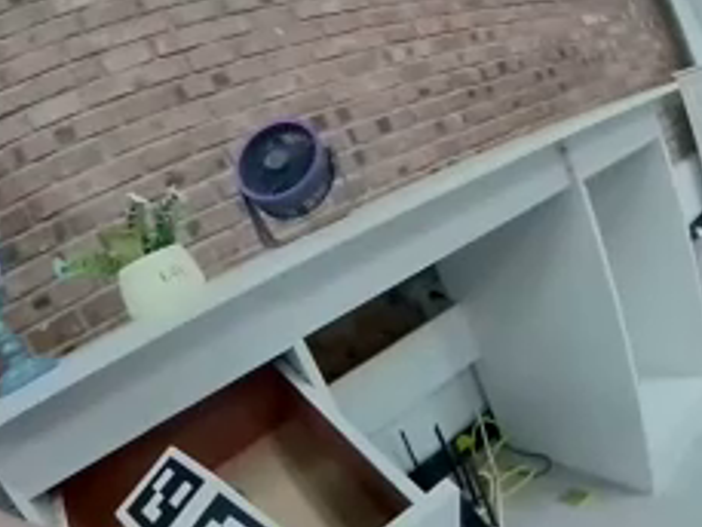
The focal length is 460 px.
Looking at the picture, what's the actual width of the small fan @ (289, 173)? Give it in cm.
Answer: around 15.3 centimeters
